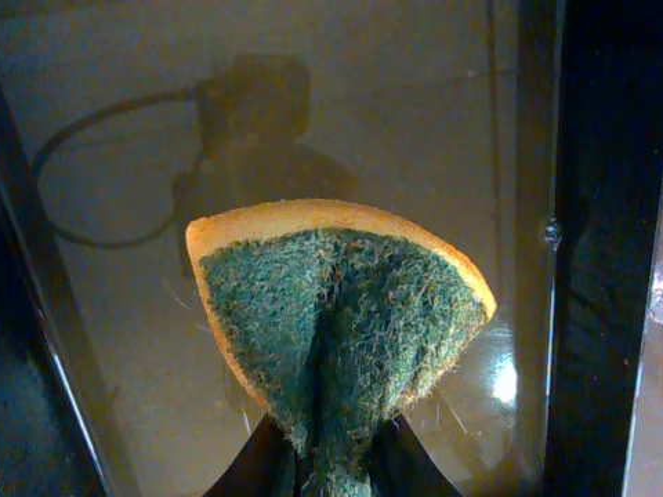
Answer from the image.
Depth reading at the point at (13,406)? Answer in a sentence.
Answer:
The distance from the camera to the point at (13,406) is 12.6 cm.
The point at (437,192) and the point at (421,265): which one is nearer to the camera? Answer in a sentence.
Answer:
Of the point at (421,265) and the point at (437,192), the one nearer the lens is the point at (421,265).
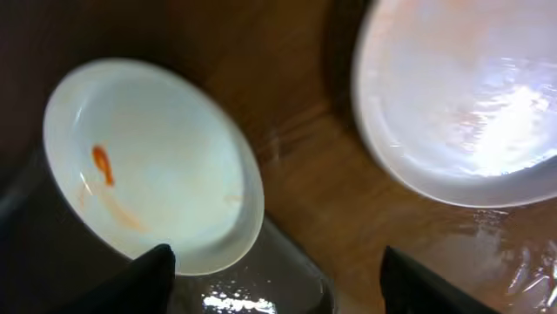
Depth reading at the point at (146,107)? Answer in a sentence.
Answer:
The distance from the camera to the point at (146,107) is 22.9 cm.
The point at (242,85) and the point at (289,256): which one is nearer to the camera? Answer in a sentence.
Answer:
Of the point at (289,256) and the point at (242,85), the one nearer the lens is the point at (242,85).
